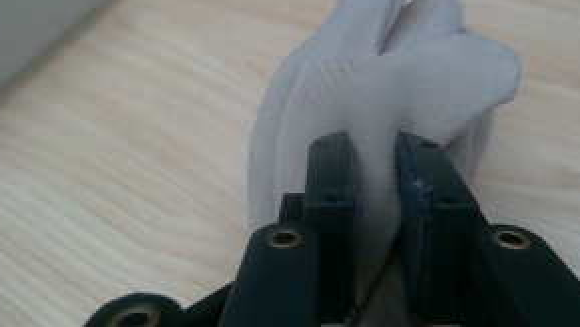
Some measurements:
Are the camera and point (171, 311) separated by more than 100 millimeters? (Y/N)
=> N.
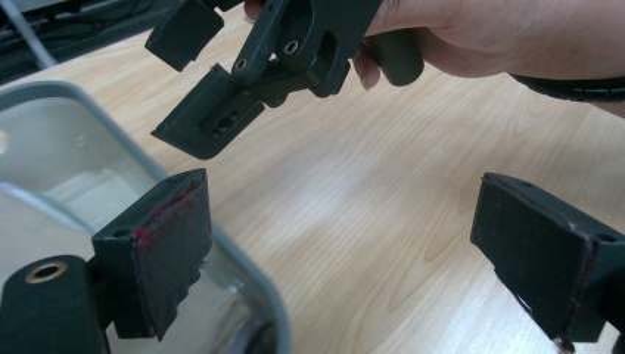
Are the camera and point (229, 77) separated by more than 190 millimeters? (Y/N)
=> N.
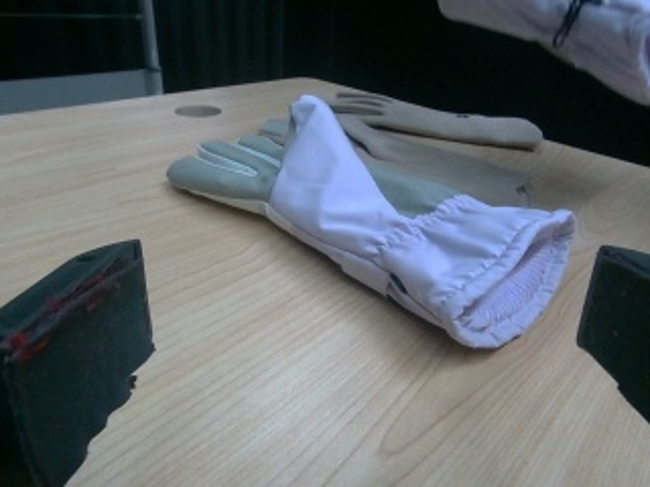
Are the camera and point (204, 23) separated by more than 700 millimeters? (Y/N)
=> Y.
